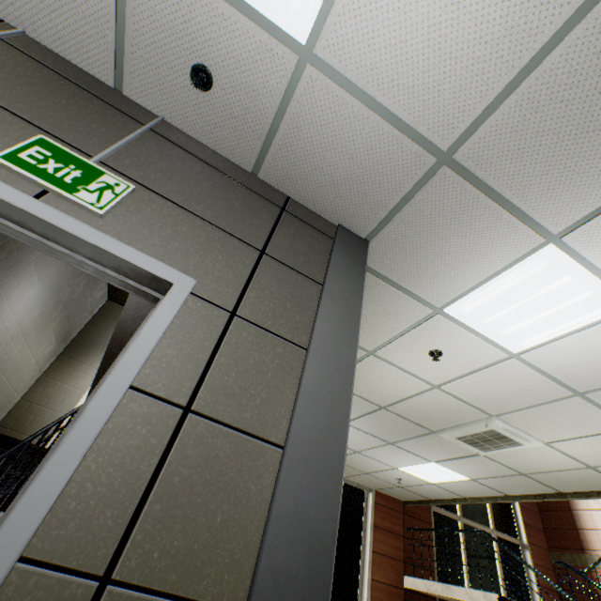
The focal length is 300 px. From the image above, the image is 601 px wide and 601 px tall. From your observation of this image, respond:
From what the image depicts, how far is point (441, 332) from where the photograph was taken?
3014 mm

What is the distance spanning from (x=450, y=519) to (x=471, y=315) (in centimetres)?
920

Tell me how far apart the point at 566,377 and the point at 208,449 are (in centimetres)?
366

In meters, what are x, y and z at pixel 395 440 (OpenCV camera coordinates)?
(1.67, 2.47, 5.28)

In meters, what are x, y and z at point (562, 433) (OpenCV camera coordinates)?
(3.40, 1.73, 3.91)

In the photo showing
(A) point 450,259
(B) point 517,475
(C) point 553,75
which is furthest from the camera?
(B) point 517,475

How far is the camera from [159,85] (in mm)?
1912

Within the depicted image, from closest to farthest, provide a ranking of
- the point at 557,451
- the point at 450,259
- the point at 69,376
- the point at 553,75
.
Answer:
the point at 553,75 → the point at 450,259 → the point at 557,451 → the point at 69,376

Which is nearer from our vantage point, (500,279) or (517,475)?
(500,279)

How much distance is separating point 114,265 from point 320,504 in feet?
4.53

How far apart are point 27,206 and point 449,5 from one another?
6.85ft

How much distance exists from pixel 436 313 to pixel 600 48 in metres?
1.95

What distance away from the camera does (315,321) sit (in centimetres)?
170

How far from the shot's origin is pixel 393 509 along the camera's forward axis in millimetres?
7992

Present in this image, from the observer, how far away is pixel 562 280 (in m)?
2.29

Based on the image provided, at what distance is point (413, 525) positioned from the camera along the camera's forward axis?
802 cm

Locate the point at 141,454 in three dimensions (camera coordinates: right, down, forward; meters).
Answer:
(-0.55, 0.53, 1.04)

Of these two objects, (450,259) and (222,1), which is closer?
(222,1)

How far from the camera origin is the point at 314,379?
58.6 inches

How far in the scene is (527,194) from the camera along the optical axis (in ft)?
6.27

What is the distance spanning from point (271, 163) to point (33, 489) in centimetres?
204

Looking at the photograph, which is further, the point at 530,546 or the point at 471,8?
the point at 530,546

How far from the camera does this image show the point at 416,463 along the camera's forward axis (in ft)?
19.3
